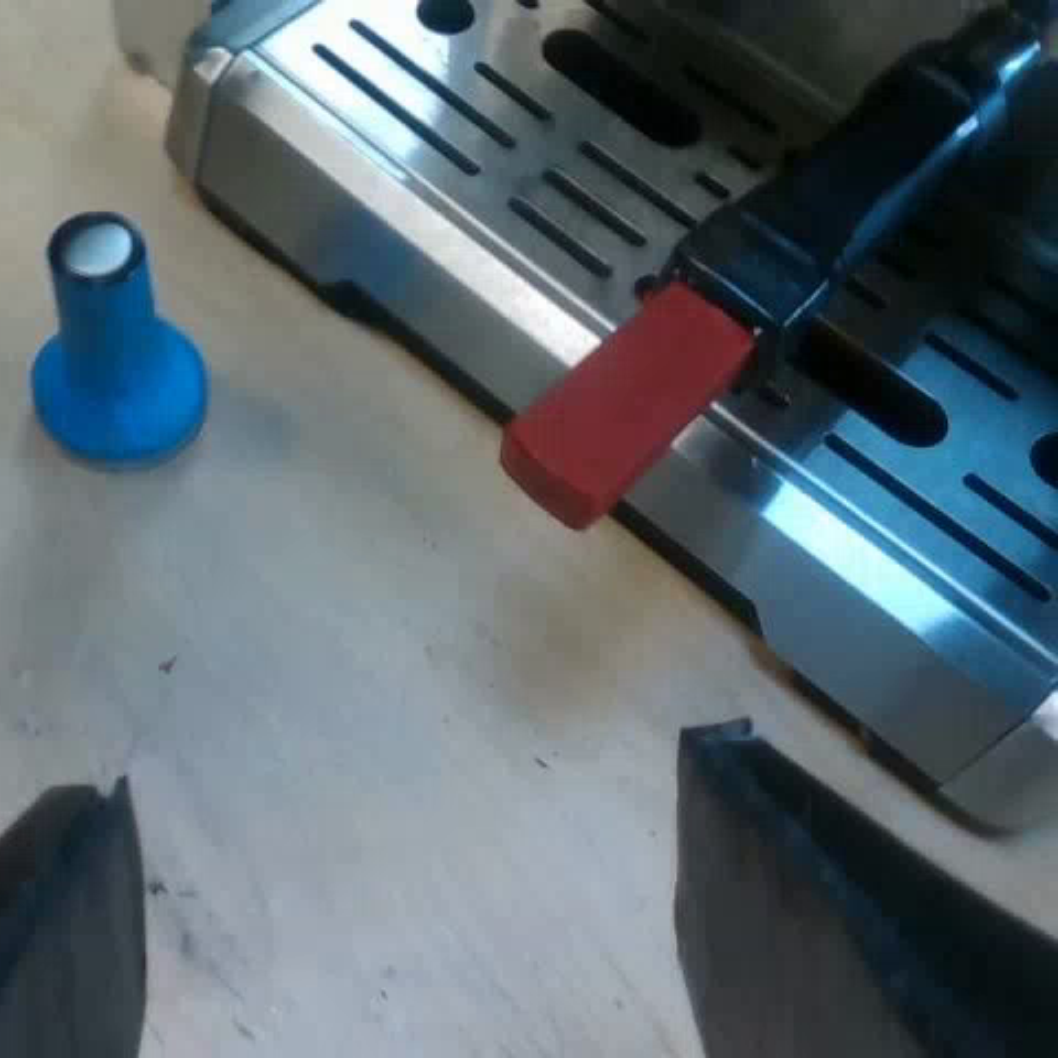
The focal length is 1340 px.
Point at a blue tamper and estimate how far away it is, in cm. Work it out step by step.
Pixel: (115, 353)
Edges: (120, 214), (120, 468)
Span in pixels = 468 − 214 = 254 px
Actual span ≈ 7.4 cm
Depth = focal length × actual span ÷ span in pixels = 1340 × 7.4 ÷ 254 = 39.0 cm
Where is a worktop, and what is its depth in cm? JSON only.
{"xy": [309, 662], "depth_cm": 37.1}
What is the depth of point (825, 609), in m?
0.345
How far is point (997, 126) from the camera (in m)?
0.271
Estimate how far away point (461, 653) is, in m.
0.376
